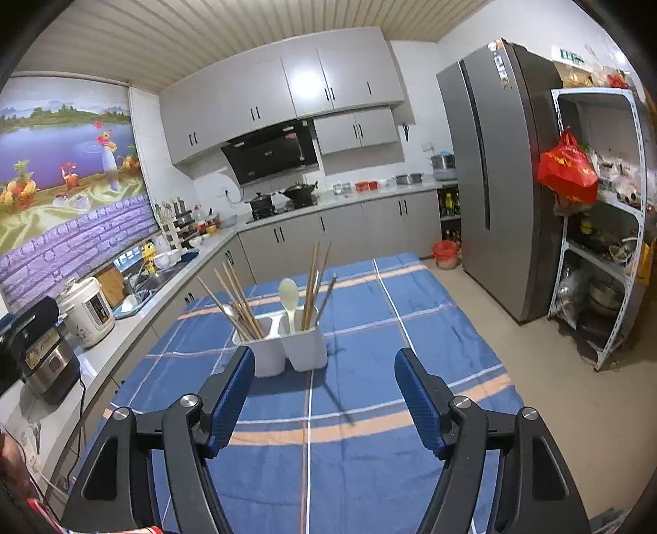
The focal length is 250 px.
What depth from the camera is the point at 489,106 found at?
3.170 ft

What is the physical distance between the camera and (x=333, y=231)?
2.316 meters

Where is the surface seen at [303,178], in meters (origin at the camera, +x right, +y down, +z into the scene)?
(-0.233, -1.160, 2.583)

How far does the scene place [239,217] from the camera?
8.708ft

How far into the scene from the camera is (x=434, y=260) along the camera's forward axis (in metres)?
2.401

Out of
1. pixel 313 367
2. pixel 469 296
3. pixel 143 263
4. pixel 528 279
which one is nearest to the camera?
pixel 313 367

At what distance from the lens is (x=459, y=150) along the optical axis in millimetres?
1531

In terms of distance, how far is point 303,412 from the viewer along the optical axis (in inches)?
14.04

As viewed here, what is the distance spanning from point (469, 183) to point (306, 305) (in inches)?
69.53

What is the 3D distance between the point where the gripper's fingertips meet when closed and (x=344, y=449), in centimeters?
24.2

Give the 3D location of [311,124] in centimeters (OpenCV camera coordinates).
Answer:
(-13.4, -158.9, 214.3)

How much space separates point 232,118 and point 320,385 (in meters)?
2.516

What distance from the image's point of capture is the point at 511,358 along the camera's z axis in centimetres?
111.4

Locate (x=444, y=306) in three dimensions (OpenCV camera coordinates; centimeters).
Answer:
(25.9, 4.8, 50.1)

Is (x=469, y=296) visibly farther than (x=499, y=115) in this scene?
Yes

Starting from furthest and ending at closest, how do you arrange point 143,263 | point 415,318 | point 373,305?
point 143,263
point 373,305
point 415,318

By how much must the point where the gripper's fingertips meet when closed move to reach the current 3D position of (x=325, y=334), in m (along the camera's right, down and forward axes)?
(0.002, 0.069, 0.394)

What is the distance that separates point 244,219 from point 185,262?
1.143 m

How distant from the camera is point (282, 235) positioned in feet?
7.616

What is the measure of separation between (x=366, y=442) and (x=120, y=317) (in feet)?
4.319

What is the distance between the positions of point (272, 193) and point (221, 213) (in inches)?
26.88

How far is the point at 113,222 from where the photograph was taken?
4.182 feet

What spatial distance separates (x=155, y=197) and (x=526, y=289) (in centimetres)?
292.5

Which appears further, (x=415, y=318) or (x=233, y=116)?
(x=233, y=116)

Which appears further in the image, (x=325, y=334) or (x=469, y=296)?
(x=469, y=296)

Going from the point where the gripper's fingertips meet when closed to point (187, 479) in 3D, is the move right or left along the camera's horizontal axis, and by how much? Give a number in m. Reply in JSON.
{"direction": "left", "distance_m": 0.037}

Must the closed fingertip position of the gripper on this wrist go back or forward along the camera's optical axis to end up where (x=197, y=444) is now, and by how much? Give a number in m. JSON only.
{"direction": "back", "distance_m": 0.068}
